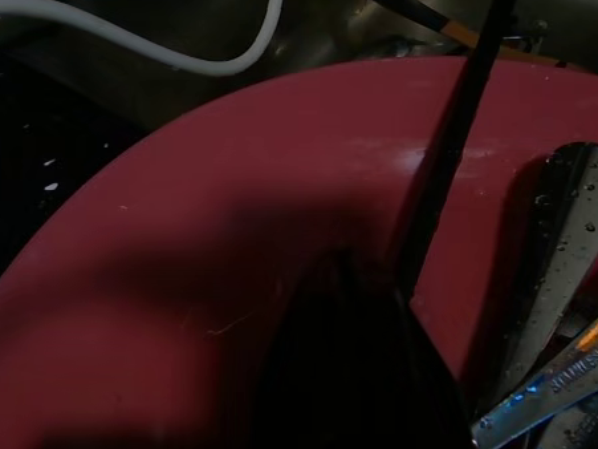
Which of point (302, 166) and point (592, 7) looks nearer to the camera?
point (302, 166)

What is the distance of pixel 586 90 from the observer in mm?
145

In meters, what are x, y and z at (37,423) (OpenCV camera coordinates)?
(-0.059, 0.044, 0.120)

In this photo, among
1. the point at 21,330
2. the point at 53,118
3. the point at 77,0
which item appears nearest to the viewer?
the point at 21,330

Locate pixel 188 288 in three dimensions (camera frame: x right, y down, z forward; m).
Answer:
(-0.028, 0.016, 0.136)

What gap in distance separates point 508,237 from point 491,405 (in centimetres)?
4.7

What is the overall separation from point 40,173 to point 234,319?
3.93 inches

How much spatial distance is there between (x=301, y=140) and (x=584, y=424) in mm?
95

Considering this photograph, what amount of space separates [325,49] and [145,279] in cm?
45.3

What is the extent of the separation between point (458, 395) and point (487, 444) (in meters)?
0.039

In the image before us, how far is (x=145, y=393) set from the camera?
12.6cm

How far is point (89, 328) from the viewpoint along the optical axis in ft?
0.423

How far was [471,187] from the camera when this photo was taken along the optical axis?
0.476 ft

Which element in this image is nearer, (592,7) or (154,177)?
(154,177)

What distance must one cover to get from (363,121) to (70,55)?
21.1 centimetres

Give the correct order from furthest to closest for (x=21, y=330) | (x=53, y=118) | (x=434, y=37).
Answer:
1. (x=434, y=37)
2. (x=53, y=118)
3. (x=21, y=330)

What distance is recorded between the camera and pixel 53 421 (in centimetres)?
12.0

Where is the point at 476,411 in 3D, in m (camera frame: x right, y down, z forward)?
(0.037, 0.039, 0.112)

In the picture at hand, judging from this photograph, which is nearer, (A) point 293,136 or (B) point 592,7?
(A) point 293,136

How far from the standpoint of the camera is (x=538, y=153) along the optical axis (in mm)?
146

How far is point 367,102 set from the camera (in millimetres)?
151

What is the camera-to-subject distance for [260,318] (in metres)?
0.134

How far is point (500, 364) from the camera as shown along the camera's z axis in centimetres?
11.8
